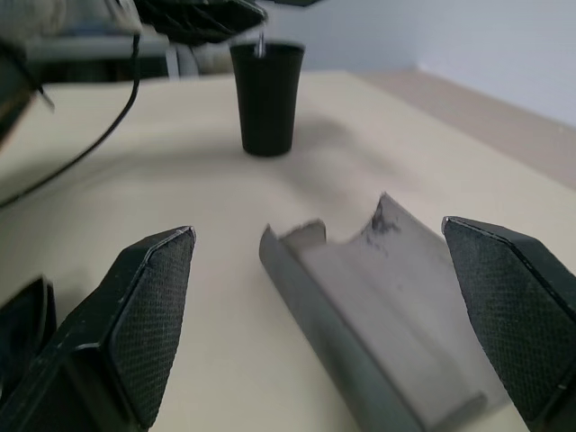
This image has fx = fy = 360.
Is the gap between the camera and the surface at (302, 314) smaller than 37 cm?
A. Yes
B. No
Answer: A
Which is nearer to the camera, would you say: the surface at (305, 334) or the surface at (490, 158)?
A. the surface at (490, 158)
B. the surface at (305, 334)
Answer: B
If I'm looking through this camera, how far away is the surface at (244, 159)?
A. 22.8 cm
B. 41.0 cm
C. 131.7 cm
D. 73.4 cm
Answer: B
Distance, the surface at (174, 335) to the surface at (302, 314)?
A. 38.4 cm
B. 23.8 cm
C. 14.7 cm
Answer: C
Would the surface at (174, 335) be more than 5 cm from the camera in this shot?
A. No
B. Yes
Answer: B
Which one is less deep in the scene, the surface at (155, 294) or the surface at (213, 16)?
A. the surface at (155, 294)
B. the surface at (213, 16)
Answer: A
